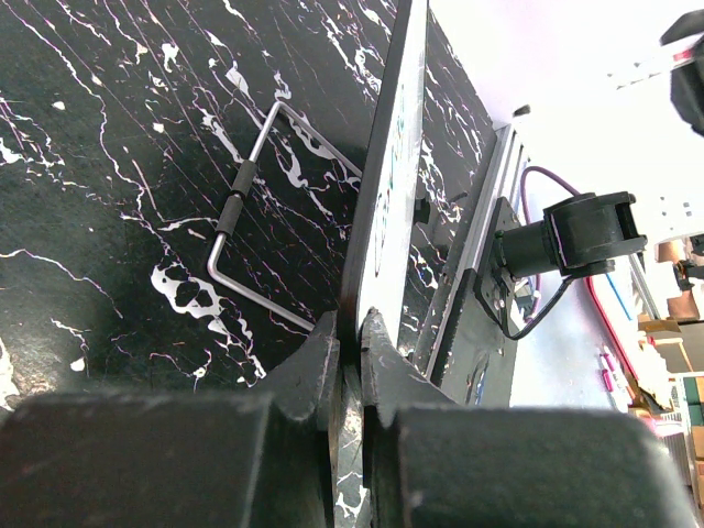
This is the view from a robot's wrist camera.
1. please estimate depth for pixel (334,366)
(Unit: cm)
The depth is 9.9 cm.
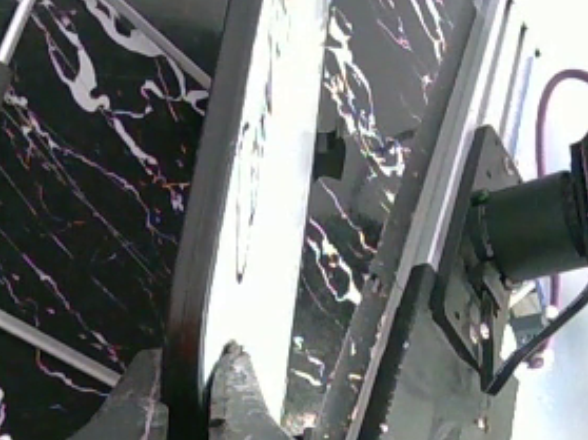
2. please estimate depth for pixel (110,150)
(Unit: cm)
The depth is 31.8 cm.
